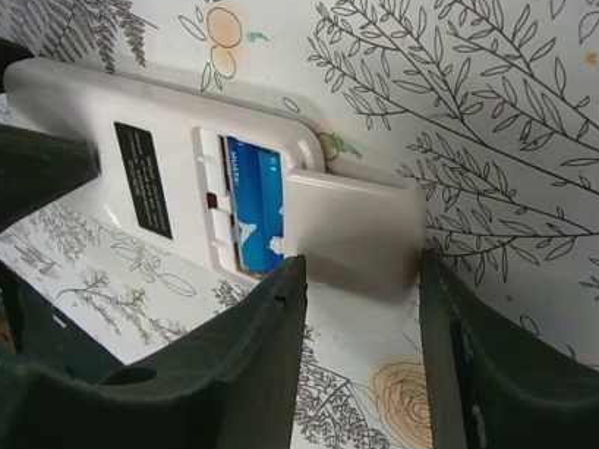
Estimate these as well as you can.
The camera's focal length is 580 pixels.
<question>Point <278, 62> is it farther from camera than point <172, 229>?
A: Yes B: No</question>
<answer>B</answer>
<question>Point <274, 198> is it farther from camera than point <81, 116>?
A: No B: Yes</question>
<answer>A</answer>
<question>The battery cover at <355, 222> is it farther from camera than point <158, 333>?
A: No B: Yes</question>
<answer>A</answer>
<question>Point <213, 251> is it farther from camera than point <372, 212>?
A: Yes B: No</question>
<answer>A</answer>
